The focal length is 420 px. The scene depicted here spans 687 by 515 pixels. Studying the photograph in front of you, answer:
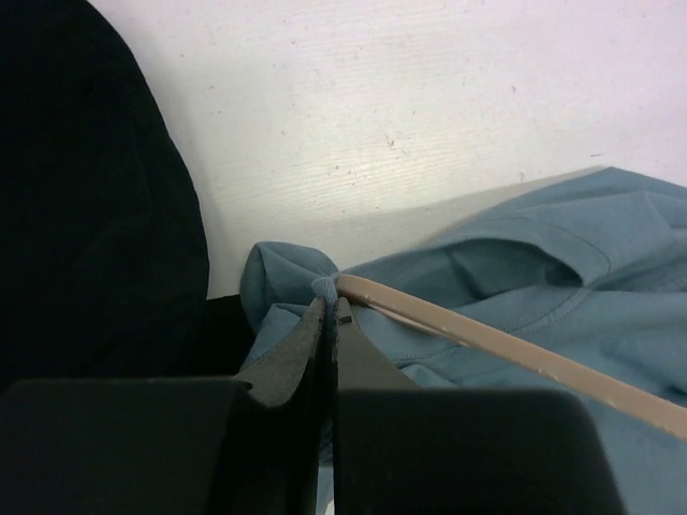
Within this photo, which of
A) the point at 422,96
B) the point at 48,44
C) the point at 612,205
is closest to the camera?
the point at 48,44

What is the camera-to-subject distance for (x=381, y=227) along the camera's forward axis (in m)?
0.30

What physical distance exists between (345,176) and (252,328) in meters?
0.12

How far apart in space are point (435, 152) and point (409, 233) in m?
0.06

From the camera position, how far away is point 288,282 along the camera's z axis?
0.878ft

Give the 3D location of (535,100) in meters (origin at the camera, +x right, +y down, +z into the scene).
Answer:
(0.140, -0.121, 0.314)

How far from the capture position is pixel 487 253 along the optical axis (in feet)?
0.84

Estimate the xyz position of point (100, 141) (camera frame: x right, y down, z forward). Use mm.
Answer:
(-133, -64, 220)

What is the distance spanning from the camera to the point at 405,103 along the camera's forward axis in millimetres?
302

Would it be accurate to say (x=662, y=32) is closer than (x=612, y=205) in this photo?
No

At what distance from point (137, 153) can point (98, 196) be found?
3.3cm

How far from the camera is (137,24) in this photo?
0.918 ft

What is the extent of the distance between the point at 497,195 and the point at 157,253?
9.26 inches

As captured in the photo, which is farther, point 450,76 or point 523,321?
point 450,76

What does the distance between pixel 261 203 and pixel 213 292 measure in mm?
70

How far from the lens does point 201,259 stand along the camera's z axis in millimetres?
246

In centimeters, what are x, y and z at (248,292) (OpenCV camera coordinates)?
(-6.8, 2.1, 28.0)

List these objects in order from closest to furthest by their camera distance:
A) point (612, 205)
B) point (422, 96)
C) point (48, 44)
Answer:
point (48, 44), point (612, 205), point (422, 96)

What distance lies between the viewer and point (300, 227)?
29.5 centimetres

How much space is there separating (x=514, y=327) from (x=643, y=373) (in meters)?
0.09

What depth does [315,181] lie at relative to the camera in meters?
0.30

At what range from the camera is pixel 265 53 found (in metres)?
0.29

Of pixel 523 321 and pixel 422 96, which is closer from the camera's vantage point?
pixel 523 321
